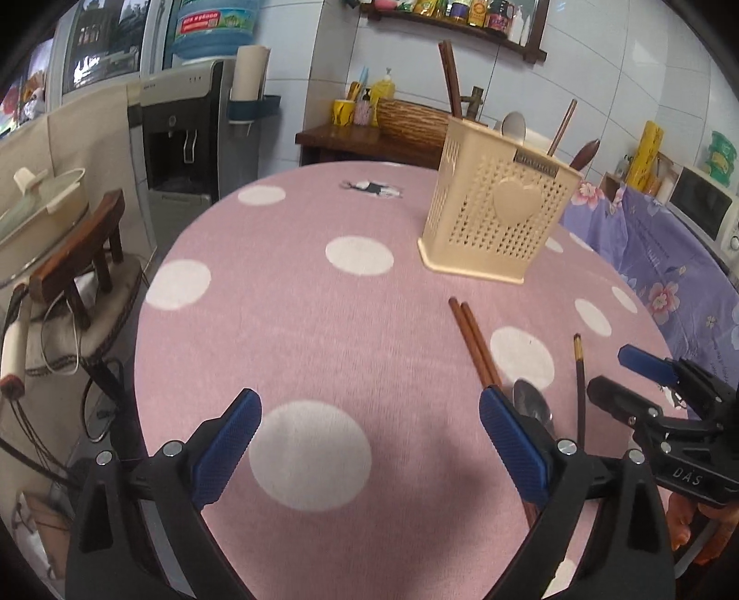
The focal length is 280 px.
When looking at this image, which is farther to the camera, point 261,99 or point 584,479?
point 261,99

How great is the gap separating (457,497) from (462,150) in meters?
0.26

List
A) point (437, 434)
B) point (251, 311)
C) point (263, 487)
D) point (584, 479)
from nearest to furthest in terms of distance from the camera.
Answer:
point (584, 479) < point (263, 487) < point (437, 434) < point (251, 311)

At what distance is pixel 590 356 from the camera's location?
0.24 meters

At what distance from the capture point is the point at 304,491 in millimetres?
129

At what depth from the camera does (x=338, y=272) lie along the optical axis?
26.7 centimetres

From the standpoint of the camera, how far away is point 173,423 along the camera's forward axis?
0.14m

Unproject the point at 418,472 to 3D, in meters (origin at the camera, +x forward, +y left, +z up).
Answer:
(0.147, -0.028, -0.097)

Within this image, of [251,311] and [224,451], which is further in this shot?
[251,311]

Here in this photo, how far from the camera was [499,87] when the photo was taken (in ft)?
2.71

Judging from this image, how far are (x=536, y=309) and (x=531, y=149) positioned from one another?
0.577 ft

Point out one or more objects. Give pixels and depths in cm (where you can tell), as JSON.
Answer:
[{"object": "metal spoon", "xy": [533, 406], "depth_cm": 17.0}, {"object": "cream perforated utensil holder", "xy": [499, 203], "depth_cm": 23.6}, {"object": "purple floral cloth", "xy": [660, 259]}, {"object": "water dispenser", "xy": [184, 139]}, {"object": "round table", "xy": [286, 323], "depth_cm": 21.1}, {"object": "pot", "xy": [41, 203]}]

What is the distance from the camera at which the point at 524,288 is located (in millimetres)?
309

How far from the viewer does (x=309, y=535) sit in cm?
11.1

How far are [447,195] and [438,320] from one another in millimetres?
118

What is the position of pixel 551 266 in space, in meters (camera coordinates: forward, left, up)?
(0.373, -0.282, 0.067)

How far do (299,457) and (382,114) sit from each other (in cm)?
93.8

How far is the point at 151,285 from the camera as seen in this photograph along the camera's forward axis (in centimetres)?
21.0
